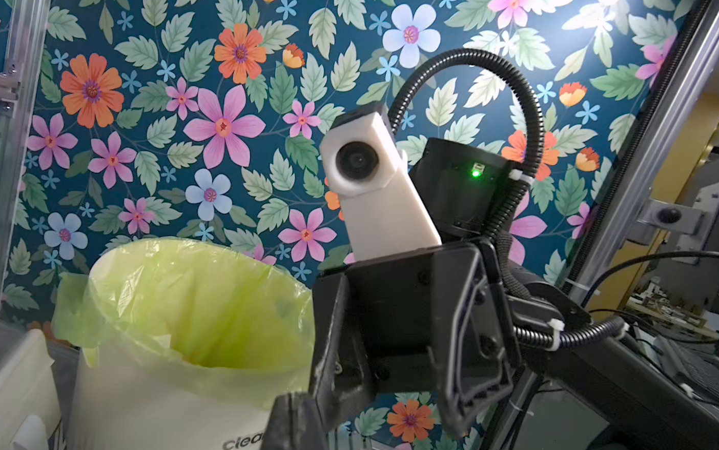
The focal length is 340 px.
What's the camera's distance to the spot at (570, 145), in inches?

25.0 in

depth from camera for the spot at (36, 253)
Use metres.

0.562 m

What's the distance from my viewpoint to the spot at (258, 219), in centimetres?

60.2 cm

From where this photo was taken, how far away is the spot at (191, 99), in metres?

0.550 m

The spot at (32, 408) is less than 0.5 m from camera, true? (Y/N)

Y

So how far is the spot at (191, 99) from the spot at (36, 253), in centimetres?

41.5 cm

